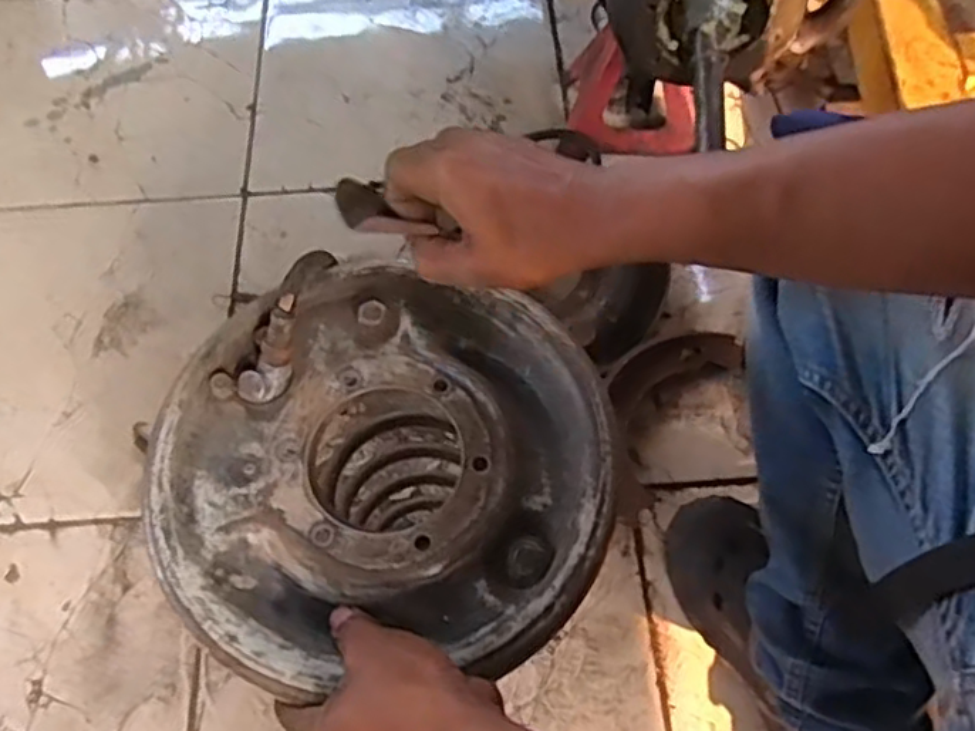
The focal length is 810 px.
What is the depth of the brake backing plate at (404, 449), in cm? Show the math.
Opposite edges: (143, 477), (615, 477)
Physical size: about 27.9 cm
Apparent size = 615 - 143 = 472 px
Depth = focal length * physical size / apparent size = 810 * 27.9 / 472 = 47.9 cm
